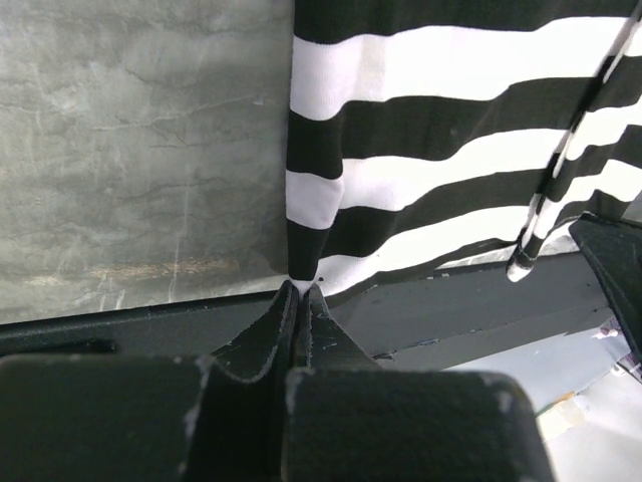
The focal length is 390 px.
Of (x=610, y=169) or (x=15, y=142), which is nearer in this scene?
(x=15, y=142)

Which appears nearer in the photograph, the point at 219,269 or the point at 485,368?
the point at 219,269

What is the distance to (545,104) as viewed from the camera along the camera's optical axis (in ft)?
0.440

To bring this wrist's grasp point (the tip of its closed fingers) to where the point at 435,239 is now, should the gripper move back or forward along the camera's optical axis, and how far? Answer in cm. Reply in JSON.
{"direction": "forward", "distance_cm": 1.9}

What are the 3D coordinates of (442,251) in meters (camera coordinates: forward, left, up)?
(0.177, -0.055, -0.004)

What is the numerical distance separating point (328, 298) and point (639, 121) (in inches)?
5.80

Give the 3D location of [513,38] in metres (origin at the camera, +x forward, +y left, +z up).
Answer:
(0.111, -0.055, 0.058)

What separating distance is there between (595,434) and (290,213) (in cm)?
89.7

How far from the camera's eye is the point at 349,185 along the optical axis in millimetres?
129

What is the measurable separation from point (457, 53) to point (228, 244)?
0.093 meters

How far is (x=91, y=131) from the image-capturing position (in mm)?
94

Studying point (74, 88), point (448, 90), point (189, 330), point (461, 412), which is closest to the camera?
point (461, 412)

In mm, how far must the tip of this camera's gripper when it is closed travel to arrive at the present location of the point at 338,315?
52

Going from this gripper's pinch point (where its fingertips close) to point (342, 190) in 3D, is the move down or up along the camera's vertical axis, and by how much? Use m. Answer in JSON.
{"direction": "up", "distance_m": 0.034}

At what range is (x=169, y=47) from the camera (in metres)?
0.088

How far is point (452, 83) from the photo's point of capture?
114mm

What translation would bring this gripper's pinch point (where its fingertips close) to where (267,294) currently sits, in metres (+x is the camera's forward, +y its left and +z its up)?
(0.016, 0.016, -0.004)

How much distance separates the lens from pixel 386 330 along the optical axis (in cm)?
22.8

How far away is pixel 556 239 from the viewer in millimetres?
236

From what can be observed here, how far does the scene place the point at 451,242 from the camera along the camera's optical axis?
174 mm

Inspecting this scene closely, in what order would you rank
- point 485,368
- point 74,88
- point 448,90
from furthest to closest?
point 485,368
point 448,90
point 74,88

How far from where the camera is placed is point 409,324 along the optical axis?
0.770 feet

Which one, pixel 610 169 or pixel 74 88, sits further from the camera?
pixel 610 169

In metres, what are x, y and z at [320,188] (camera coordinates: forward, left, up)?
(0.120, 0.000, 0.017)

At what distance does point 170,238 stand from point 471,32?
0.351 feet

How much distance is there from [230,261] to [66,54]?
0.080 m

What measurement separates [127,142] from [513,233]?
16.5cm
